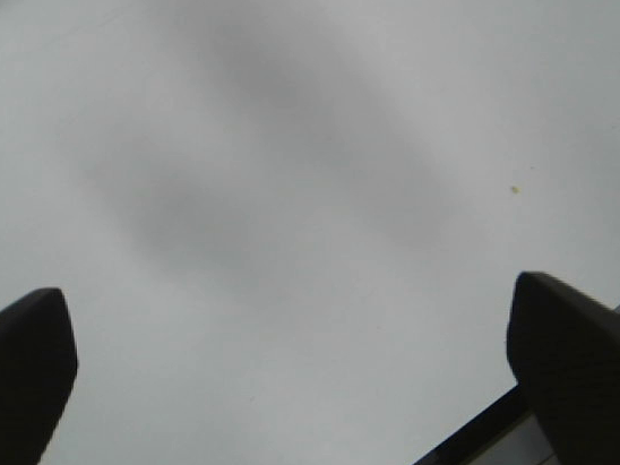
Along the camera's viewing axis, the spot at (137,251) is 11.0 in out.
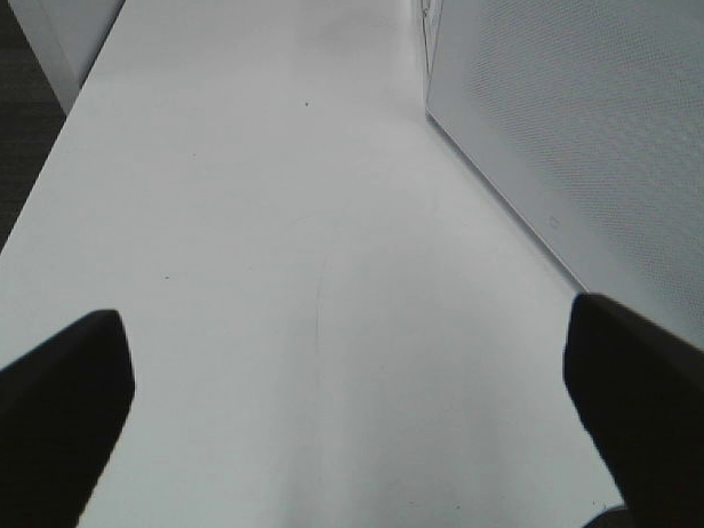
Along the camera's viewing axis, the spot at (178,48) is 24.0 in out.
